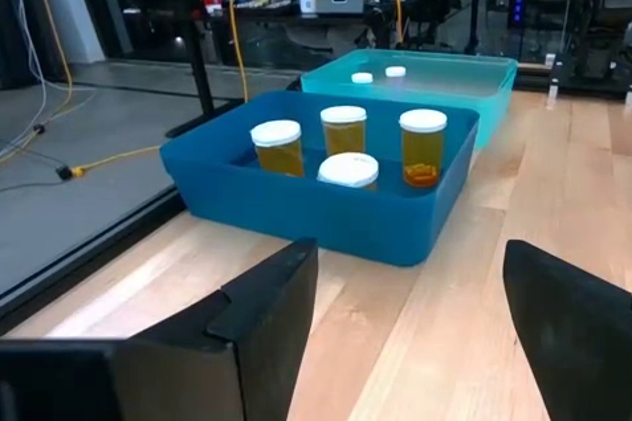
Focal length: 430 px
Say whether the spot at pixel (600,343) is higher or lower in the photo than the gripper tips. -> Lower.
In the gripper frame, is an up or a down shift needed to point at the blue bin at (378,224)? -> Down.
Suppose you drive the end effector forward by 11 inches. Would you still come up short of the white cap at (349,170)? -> No.
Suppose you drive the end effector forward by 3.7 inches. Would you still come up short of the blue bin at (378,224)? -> Yes.
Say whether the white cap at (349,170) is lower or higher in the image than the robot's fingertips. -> Higher.
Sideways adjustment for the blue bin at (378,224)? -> Left by 0.3 inches.
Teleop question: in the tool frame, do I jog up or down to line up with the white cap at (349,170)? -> Down.
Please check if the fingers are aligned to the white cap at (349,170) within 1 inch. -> No.
